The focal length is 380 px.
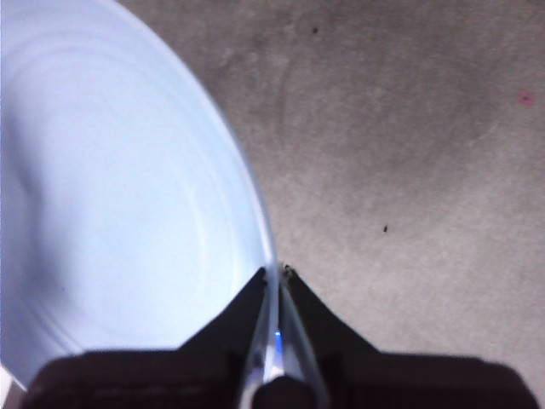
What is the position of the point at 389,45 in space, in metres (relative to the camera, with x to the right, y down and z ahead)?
(0.083, -0.118, 0.289)

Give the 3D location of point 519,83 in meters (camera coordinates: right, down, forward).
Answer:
(0.167, -0.084, 0.268)

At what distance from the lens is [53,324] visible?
0.211m

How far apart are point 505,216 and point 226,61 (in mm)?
253

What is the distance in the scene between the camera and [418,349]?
315 mm

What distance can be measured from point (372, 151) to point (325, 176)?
43 millimetres

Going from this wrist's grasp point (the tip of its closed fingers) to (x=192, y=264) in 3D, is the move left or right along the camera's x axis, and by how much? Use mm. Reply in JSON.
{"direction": "left", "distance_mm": 41}

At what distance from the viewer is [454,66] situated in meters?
0.278

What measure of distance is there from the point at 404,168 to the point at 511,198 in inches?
3.04

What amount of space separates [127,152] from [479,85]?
0.242 m

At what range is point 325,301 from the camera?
33.4 cm

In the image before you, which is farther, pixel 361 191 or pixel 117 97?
pixel 361 191

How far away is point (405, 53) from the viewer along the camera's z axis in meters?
0.287

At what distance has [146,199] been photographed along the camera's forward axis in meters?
0.180

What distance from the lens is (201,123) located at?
160 millimetres

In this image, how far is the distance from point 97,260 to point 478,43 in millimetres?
283

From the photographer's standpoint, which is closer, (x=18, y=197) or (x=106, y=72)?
(x=106, y=72)

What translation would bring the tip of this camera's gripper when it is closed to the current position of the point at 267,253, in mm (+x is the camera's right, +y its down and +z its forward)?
(-4, -8, 1)

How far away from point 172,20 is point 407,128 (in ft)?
0.730

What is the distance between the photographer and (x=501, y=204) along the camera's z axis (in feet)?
0.924

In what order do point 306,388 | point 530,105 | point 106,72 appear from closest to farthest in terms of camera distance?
point 306,388 → point 106,72 → point 530,105

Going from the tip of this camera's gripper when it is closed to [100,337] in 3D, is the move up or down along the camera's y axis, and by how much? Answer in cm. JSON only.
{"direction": "down", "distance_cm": 4.5}

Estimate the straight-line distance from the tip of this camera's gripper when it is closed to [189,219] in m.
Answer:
0.061

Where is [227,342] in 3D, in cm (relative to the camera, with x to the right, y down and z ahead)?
(-1.1, 3.0, 8.2)

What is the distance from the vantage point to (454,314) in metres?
0.302

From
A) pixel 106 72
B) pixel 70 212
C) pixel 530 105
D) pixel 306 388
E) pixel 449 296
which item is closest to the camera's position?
pixel 306 388

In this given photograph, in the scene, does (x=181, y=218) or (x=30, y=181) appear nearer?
(x=181, y=218)
